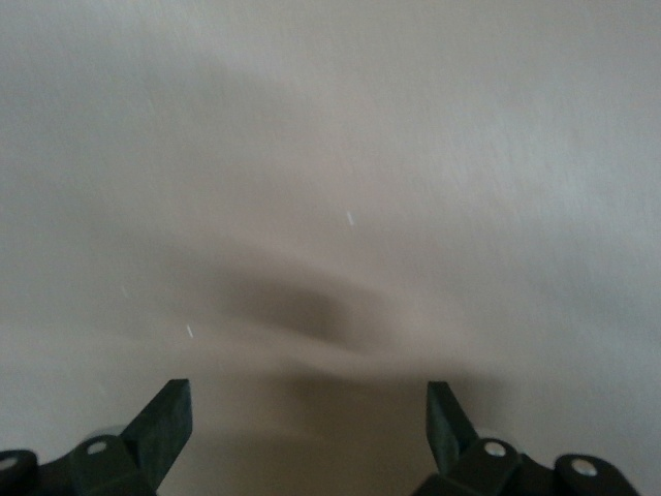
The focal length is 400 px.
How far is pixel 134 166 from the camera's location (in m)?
0.172

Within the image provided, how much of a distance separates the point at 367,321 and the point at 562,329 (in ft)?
0.311

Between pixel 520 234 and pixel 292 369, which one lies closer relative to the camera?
pixel 520 234

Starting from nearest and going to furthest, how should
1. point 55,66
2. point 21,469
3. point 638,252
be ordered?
point 21,469 < point 55,66 < point 638,252

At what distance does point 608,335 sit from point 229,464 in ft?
0.676

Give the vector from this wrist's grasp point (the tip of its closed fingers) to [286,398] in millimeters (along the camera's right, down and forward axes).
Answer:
(-14, 12, 40)

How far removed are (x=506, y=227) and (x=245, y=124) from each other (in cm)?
12.2

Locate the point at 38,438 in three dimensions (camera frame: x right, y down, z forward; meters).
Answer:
(-0.157, 0.099, 0.212)

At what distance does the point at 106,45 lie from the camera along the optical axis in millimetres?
158

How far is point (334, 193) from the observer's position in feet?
0.573

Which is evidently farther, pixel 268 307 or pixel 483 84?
pixel 268 307

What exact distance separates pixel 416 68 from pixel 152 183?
122 mm

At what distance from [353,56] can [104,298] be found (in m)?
0.157

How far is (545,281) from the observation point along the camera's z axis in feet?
0.609

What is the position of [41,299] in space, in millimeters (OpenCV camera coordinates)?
(-139, 22, 189)

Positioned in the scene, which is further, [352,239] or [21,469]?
[352,239]

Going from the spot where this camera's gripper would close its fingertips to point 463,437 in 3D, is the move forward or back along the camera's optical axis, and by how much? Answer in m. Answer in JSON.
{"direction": "back", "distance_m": 0.049}

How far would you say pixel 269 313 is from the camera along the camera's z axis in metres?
0.191

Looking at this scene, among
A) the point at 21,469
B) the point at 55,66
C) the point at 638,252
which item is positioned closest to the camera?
the point at 21,469

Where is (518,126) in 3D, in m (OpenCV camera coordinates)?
(0.077, -0.053, 0.166)

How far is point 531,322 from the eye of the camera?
19.2 cm

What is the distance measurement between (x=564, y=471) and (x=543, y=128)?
0.130 m

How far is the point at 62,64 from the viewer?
160 millimetres

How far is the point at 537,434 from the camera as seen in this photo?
0.688 ft

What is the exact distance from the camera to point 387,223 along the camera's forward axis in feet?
0.585

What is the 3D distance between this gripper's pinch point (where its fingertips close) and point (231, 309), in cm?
5.8

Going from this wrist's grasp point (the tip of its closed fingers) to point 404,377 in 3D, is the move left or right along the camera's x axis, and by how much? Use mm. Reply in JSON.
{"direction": "right", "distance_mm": 46}
